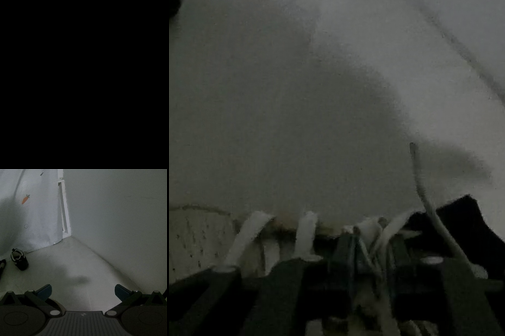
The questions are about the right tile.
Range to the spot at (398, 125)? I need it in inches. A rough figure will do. 15 inches
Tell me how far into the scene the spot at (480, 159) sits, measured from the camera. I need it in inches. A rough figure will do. 15 inches
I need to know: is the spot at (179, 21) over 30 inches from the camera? Nope
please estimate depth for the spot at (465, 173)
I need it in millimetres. 371 millimetres
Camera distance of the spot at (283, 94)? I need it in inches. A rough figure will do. 14 inches
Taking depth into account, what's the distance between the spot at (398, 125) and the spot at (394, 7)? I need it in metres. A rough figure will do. 0.24 metres
